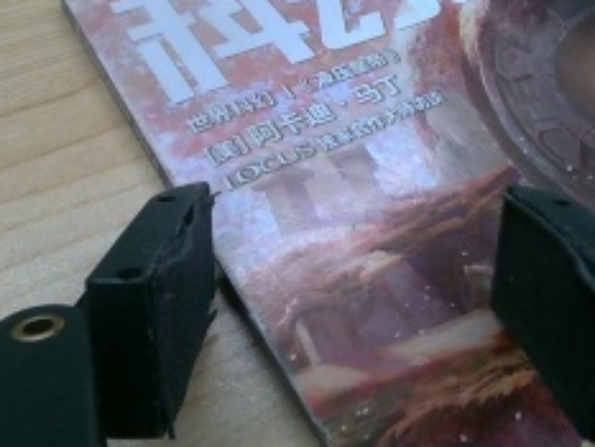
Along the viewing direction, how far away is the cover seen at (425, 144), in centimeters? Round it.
13

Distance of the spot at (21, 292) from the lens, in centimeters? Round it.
11

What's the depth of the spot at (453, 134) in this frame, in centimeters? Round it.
13

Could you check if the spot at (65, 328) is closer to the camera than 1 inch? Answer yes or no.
No.

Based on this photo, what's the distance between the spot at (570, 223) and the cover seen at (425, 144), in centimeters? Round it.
5

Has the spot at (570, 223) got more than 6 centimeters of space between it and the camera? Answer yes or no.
Yes.

